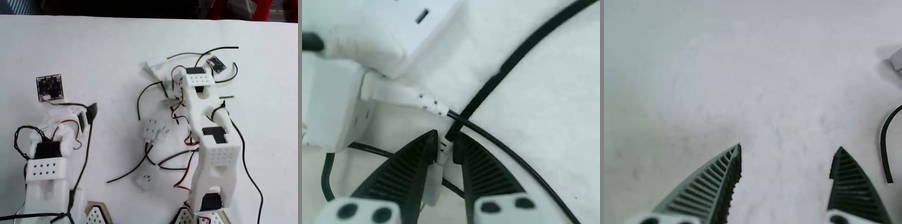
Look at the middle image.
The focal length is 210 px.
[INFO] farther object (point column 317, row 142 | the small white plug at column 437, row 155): small white plug at column 437, row 155
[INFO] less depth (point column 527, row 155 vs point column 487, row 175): point column 487, row 175
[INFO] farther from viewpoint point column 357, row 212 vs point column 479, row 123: point column 479, row 123
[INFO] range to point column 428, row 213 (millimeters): 146
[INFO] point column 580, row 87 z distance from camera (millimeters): 100
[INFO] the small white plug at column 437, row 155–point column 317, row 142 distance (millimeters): 63
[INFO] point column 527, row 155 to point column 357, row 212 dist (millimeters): 88
